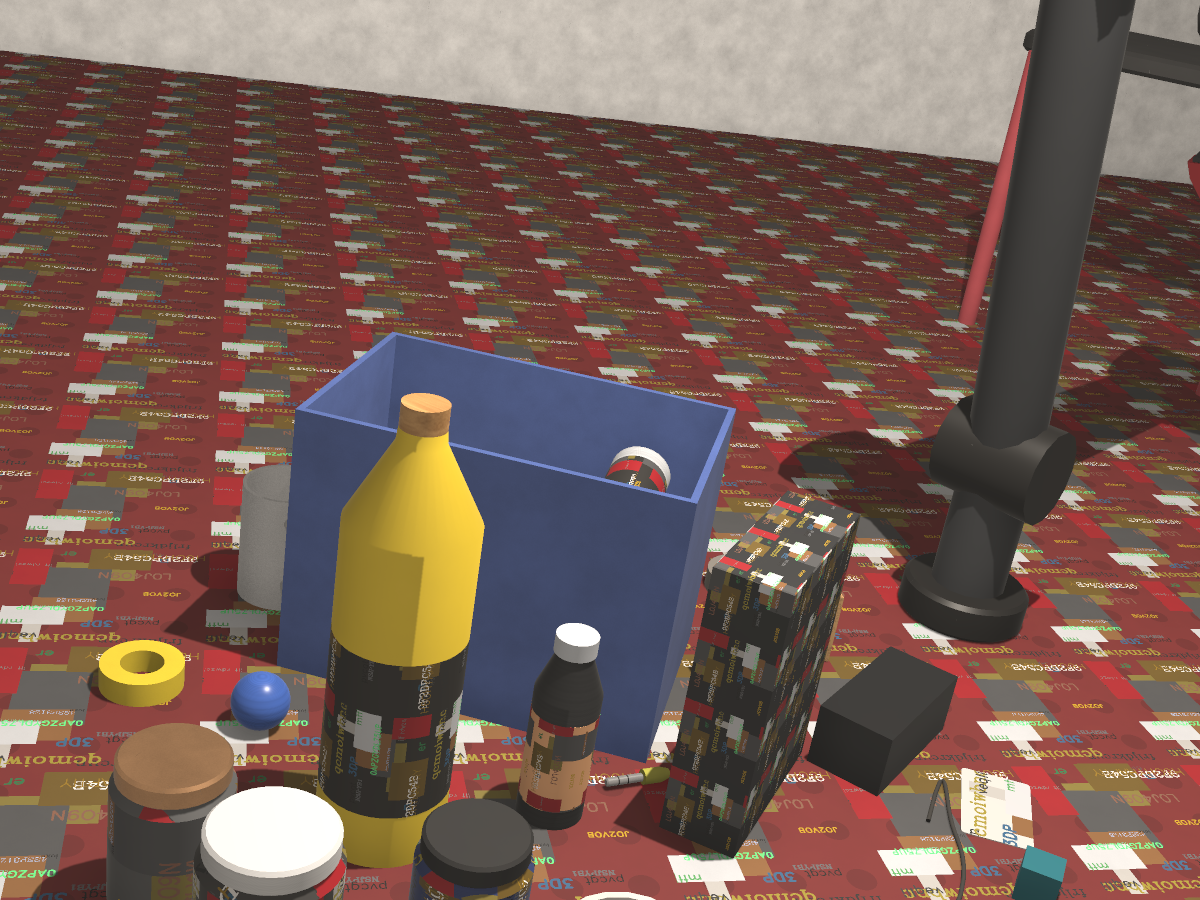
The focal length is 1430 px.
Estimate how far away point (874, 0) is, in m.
3.511
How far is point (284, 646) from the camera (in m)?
1.116
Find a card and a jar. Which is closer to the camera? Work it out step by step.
Card: at (996, 809), depth ~ 109.3 cm
Jar: at (270, 848), depth ~ 71.4 cm
Comparison: 71.4 < 109.3
Answer: jar
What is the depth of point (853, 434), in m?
1.780
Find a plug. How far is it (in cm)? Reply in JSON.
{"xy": [641, 777], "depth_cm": 105.1}
